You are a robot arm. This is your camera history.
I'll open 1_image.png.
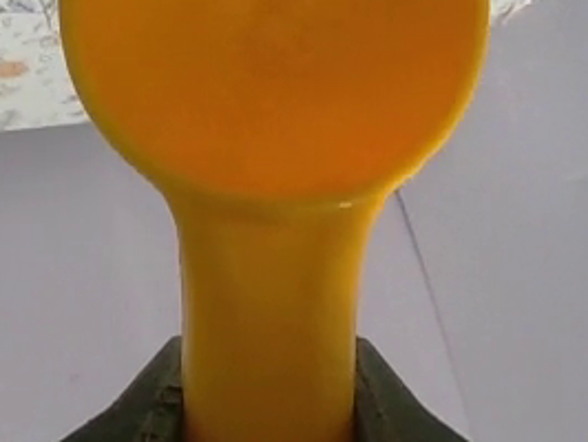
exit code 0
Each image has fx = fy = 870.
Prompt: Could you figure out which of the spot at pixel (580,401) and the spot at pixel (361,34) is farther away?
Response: The spot at pixel (580,401)

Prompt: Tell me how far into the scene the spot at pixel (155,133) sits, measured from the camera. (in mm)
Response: 100 mm

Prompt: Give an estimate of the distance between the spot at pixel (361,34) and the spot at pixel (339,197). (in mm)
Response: 19 mm

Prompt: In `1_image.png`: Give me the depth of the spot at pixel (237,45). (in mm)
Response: 100 mm

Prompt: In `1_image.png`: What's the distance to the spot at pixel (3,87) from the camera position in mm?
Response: 459 mm

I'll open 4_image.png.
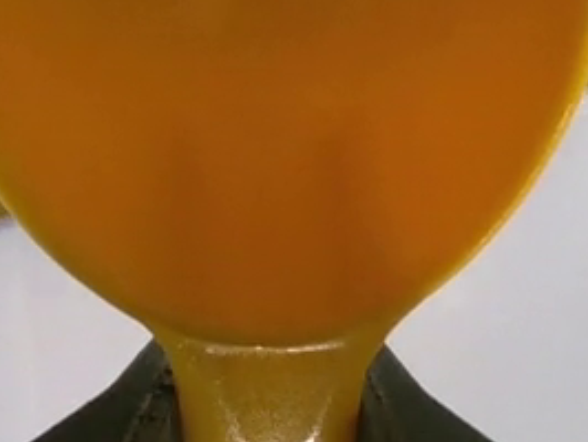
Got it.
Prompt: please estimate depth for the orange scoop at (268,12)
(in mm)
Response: 78 mm

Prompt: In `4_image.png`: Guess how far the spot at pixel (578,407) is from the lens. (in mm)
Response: 574 mm

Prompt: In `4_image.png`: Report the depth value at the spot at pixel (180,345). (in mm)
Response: 96 mm

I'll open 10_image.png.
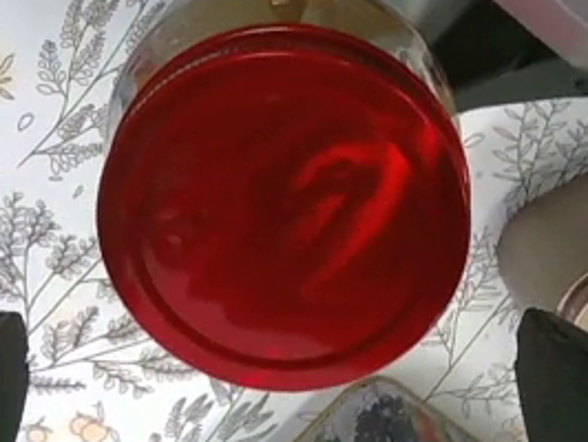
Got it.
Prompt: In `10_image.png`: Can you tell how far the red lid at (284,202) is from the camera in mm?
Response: 141 mm

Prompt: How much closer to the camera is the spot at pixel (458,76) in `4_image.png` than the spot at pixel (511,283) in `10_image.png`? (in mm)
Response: 204 mm

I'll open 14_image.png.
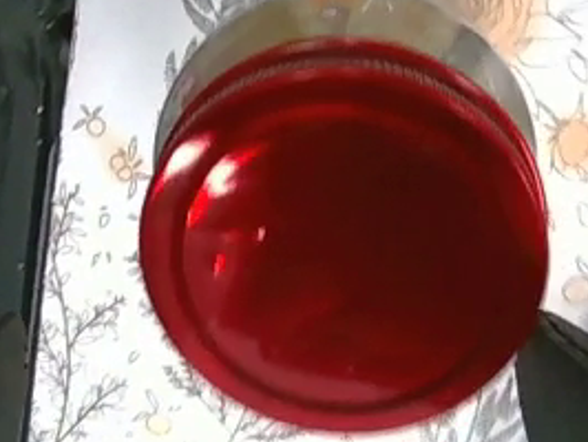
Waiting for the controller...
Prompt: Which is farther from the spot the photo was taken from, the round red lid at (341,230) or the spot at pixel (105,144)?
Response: The spot at pixel (105,144)

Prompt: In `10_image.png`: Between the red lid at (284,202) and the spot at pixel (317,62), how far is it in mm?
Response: 23 mm

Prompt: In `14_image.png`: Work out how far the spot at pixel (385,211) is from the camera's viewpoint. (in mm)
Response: 122 mm

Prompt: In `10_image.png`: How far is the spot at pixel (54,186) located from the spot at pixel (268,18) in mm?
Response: 151 mm

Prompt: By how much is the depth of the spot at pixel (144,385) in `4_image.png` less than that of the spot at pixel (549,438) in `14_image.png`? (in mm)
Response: 24 mm

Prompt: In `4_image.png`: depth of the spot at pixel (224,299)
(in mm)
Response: 91 mm

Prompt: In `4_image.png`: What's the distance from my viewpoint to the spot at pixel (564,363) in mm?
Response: 582 mm

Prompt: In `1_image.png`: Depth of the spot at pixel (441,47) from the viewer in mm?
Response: 103 mm

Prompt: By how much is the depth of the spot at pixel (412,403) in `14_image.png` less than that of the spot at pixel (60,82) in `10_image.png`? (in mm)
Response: 129 mm

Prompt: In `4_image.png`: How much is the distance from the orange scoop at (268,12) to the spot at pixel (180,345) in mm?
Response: 38 mm

